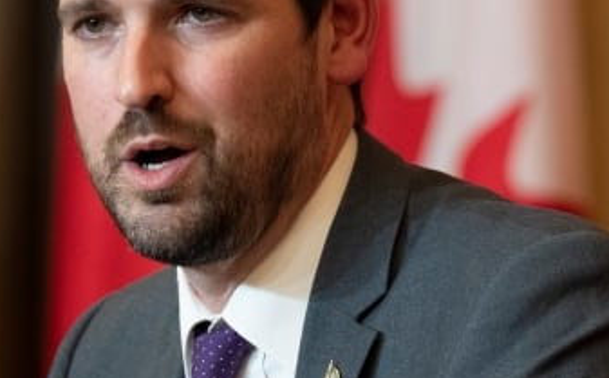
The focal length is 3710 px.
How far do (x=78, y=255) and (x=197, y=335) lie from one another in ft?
10.2

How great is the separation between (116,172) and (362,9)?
464mm

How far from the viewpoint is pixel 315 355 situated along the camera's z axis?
4.11m

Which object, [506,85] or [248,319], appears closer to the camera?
[248,319]

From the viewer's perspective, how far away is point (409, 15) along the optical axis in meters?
6.88

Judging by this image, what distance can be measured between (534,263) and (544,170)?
2866 mm

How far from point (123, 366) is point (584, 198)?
2102 mm

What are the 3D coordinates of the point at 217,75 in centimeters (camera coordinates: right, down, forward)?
(-10, -13, 409)

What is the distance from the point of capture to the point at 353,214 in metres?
4.29

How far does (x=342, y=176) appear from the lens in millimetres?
4399

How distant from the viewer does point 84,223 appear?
7.49 meters

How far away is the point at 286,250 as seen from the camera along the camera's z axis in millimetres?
4327

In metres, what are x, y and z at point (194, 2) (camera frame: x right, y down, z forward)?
(-0.12, -0.21, 4.12)

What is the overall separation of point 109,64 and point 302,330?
14.6 inches

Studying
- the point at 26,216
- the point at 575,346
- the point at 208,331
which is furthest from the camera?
the point at 26,216

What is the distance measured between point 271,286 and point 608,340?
2.38 feet

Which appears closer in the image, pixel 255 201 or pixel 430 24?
pixel 255 201

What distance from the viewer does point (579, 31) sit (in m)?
6.83

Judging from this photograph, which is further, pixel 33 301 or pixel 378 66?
pixel 33 301

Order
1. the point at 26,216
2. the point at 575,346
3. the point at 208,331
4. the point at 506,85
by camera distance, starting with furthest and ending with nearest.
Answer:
1. the point at 26,216
2. the point at 506,85
3. the point at 208,331
4. the point at 575,346

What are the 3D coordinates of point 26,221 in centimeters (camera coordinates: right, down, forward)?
(-63, 7, 842)

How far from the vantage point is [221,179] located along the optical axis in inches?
162

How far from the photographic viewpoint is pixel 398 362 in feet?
13.1
